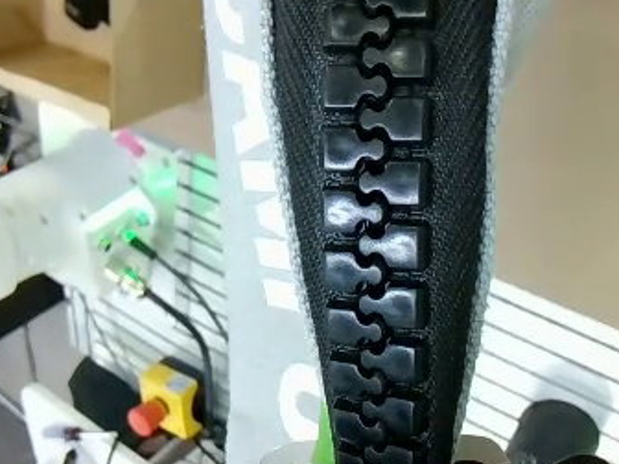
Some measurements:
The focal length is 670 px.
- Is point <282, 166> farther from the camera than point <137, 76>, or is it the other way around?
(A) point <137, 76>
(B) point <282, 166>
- A
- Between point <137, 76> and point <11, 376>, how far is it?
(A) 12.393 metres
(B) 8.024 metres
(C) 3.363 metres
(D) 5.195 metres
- C
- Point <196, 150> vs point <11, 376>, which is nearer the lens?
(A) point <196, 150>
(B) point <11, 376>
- A
